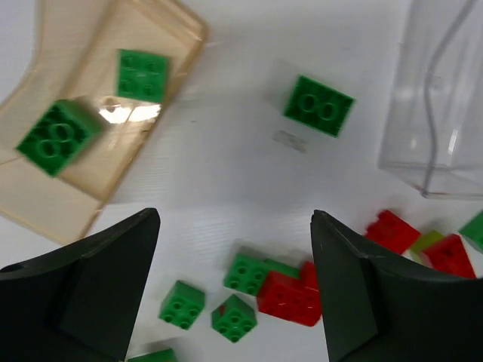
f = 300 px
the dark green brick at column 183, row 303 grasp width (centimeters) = 3.5
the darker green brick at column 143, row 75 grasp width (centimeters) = 3.2
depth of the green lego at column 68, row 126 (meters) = 0.194
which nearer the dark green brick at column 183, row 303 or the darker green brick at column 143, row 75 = darker green brick
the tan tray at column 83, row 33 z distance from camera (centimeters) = 20.9
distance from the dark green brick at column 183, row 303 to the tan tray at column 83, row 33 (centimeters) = 22.9
